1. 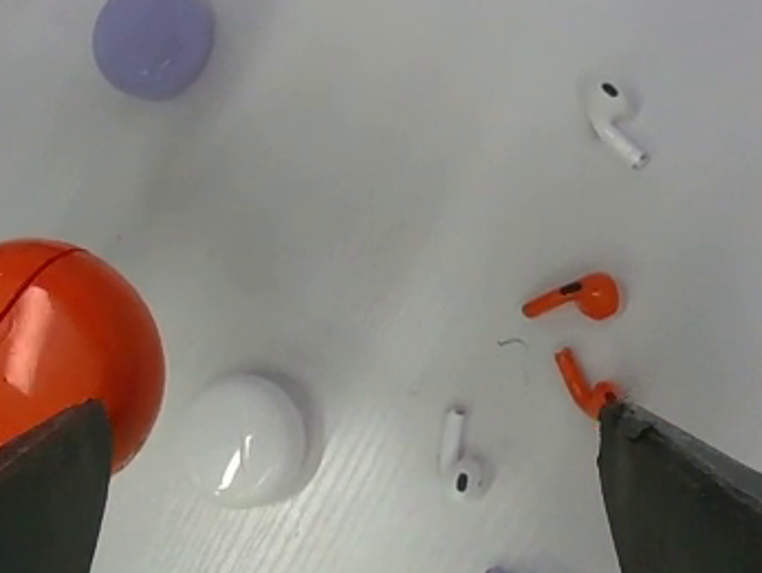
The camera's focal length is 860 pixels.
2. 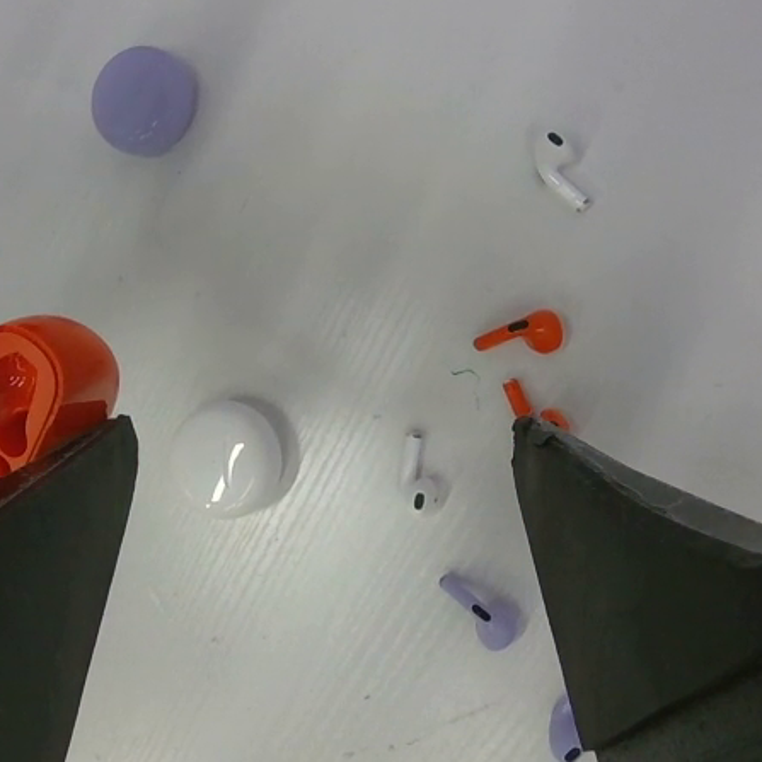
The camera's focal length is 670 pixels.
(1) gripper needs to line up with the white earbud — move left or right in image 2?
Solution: right
